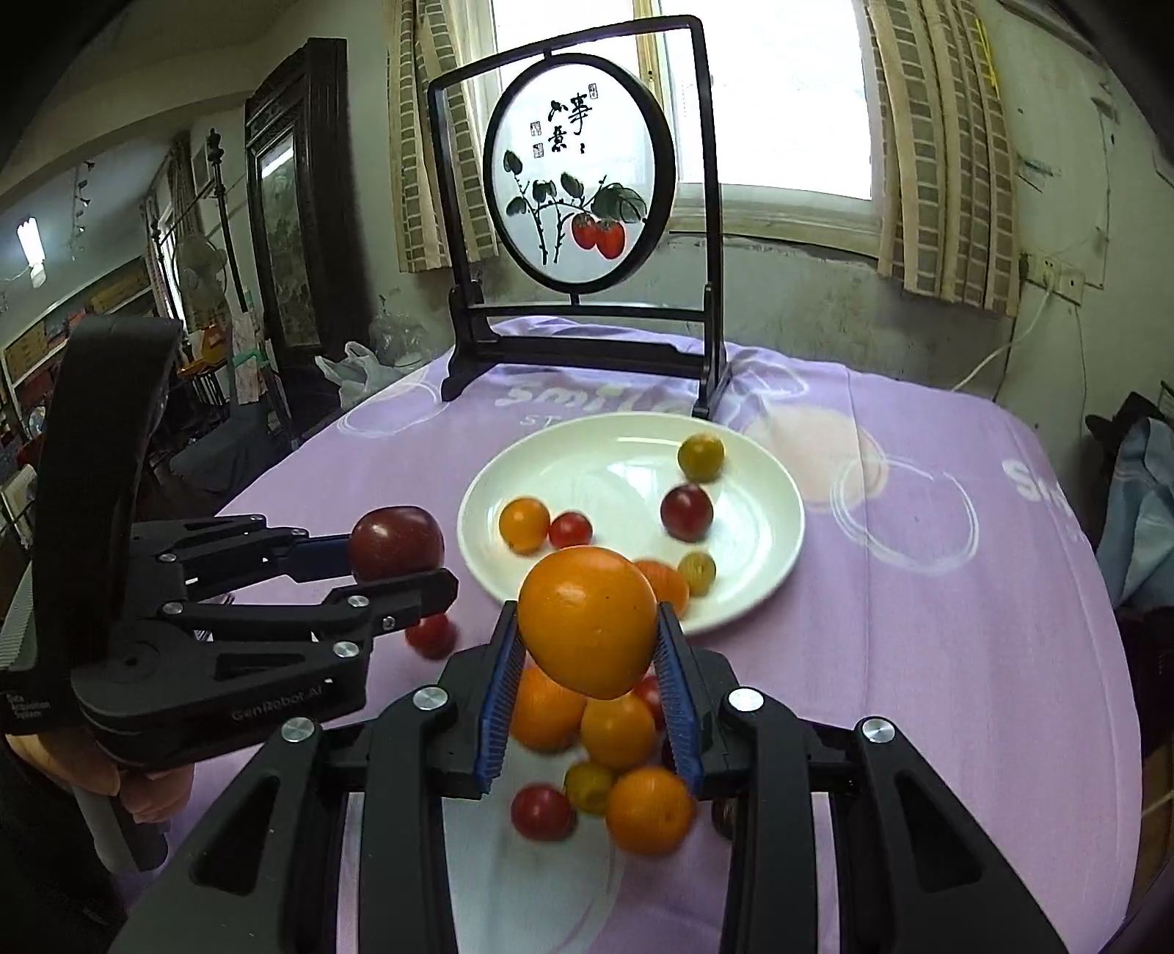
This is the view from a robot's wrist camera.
Query: Estimate the orange fruit at (585,601)'s real width, not how big it looks in the image. Measure in m.
Result: 0.034 metres
Query: Camera-to-red tomato at (540,813) range (m)?
Result: 0.172 metres
Query: Farther one, the white plate at (609,468) or the orange fruit at (585,601)?
Result: the white plate
